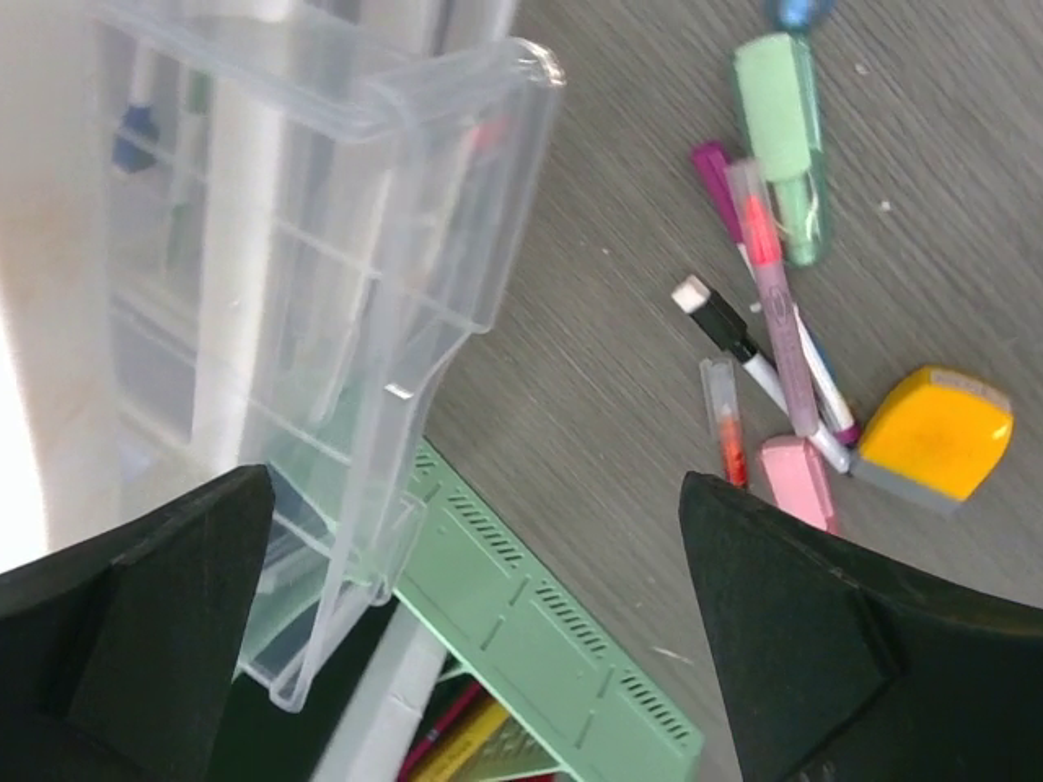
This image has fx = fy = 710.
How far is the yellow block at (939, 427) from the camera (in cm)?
28.4
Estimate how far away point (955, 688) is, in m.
0.06
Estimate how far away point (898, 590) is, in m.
0.08
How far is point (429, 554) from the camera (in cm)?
40.7
